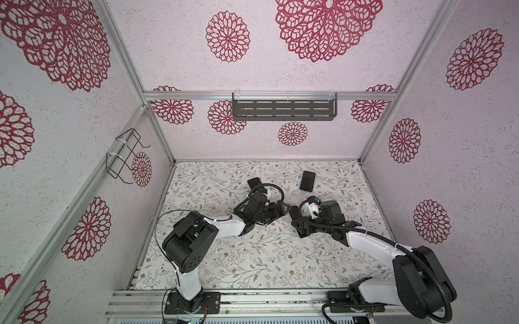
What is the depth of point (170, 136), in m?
1.138
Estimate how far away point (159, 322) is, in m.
0.719
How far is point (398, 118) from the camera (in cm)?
97.5
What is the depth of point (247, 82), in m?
0.912
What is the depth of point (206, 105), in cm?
99.7
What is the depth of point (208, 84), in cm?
92.2
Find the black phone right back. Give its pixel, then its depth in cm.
(307, 183), 114.2 cm
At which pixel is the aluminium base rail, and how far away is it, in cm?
(122, 302), 77.3 cm
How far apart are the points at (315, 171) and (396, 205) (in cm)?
43.4
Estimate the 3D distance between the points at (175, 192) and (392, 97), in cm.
118.5
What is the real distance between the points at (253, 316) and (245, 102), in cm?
89.2
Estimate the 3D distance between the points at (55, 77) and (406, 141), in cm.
129.4
